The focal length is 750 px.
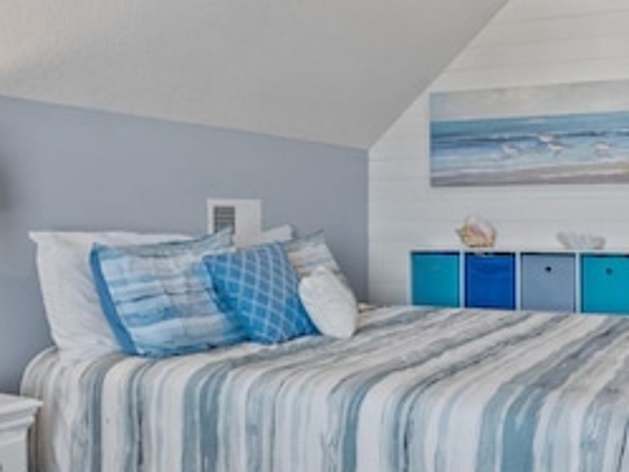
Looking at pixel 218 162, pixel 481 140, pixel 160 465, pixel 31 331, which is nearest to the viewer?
pixel 160 465

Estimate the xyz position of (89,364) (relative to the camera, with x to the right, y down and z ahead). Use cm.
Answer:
(-64, 39, 246)

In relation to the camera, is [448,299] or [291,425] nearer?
[291,425]

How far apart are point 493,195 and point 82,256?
232 cm

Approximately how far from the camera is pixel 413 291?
434cm

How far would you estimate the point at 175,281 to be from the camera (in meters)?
2.61

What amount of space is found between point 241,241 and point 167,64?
35.9 inches

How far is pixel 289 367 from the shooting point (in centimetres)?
222

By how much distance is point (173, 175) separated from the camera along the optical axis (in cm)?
334

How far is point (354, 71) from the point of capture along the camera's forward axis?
3.88 metres

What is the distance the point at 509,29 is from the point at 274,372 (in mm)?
2790

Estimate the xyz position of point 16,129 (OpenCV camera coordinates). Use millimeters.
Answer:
(-957, -356, 2813)

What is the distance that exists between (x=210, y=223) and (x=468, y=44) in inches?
72.6

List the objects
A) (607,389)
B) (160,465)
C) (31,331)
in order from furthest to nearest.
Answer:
(31,331) → (160,465) → (607,389)

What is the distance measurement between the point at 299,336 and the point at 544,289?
5.29 ft

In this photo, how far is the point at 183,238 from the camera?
312cm

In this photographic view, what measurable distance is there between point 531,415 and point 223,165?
225 cm

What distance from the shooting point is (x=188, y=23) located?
298cm

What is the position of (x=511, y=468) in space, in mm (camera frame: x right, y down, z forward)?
(448, 529, 1637)

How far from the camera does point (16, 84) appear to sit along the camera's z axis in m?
2.77

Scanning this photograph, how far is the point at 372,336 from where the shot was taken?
2.72 metres

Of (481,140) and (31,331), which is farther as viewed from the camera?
(481,140)
